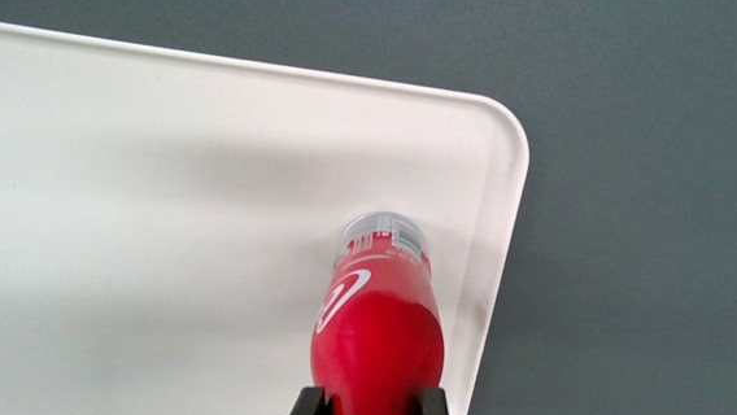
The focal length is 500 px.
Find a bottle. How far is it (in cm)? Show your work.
Position in the image: (375, 340)
Edge pixels: (315, 383), (437, 383)
Apparent span = 437 - 315 = 122 px
Physical span ≈ 4.2 cm
Depth = focal length · physical span / apparent span = 500 · 4.2 / 122 = 17.2 cm
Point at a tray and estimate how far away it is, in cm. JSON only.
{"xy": [168, 193], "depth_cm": 27.6}
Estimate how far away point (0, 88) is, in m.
0.253
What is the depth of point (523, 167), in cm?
27.3
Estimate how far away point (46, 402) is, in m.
0.325
